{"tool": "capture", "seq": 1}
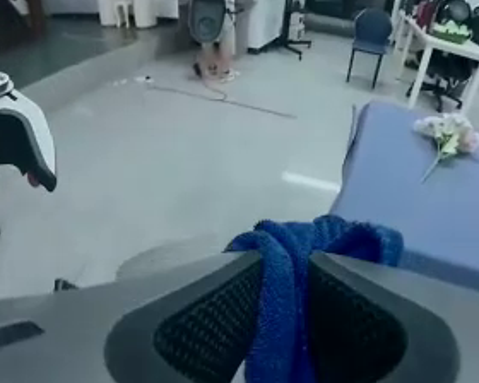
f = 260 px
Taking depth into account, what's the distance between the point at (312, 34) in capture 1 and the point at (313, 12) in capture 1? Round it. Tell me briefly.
0.6m
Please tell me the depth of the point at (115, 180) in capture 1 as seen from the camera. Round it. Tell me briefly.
Maybe 1.5m.
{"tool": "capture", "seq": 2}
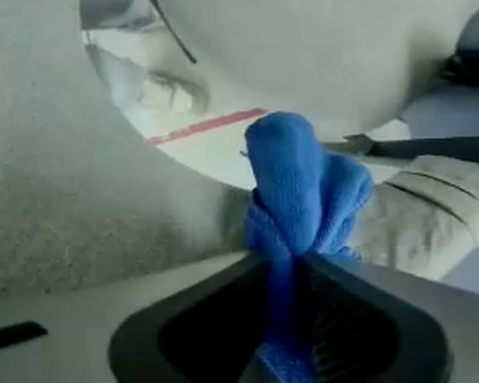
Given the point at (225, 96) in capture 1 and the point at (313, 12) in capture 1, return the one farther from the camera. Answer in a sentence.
The farther one is the point at (313, 12) in capture 1.
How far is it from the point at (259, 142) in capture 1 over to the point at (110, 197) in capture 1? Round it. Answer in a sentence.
It comes to 1.0m.
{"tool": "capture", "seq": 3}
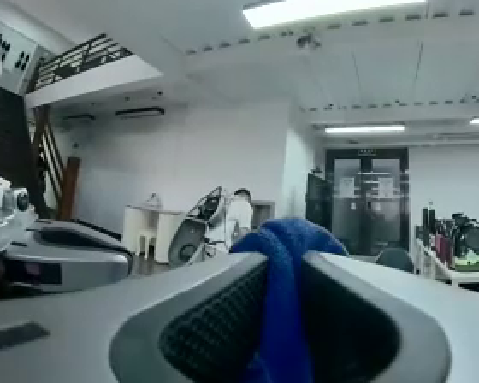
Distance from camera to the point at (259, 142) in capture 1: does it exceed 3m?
Nope
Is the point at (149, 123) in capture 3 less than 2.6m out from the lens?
Nope
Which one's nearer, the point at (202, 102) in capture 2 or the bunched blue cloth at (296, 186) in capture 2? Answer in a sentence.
That's the bunched blue cloth at (296, 186) in capture 2.
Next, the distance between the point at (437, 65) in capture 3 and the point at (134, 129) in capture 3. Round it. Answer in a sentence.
They're about 4.9m apart.
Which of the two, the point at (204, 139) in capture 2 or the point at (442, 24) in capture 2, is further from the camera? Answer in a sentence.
It would be the point at (204, 139) in capture 2.
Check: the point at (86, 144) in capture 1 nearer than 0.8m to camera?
Nope
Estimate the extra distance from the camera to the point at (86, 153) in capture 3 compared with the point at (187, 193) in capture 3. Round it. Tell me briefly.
1.2m behind.
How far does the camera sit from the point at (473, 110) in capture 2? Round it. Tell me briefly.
Estimated at 0.2m.
